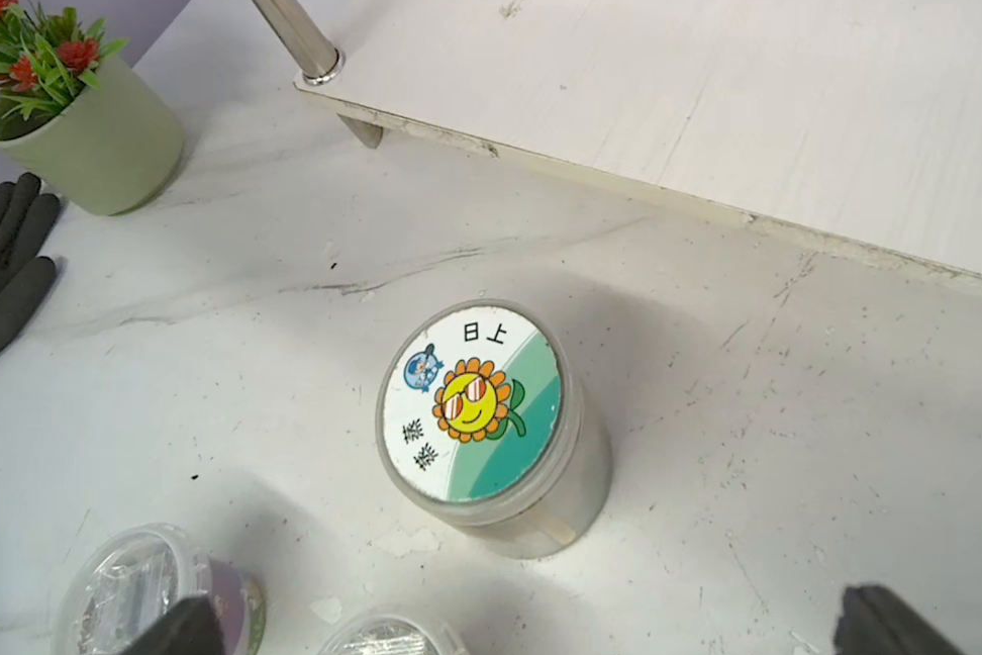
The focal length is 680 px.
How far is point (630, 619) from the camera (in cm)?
29.1
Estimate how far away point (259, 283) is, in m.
0.46
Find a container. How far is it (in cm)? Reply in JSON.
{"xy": [492, 442], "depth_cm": 25.8}
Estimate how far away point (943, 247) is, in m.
0.27
